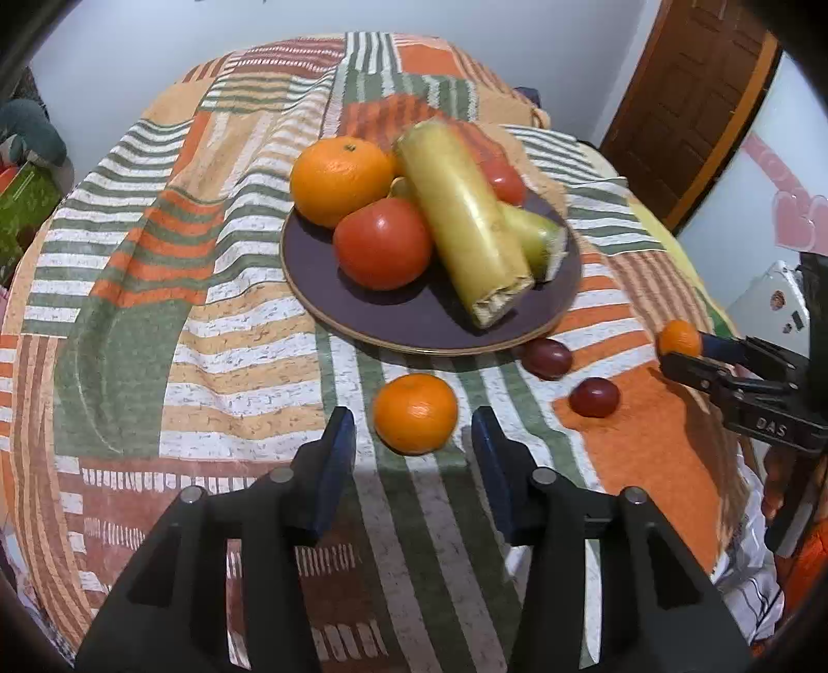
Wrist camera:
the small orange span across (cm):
3
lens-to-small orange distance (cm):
12
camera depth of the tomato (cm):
14
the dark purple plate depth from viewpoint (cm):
16
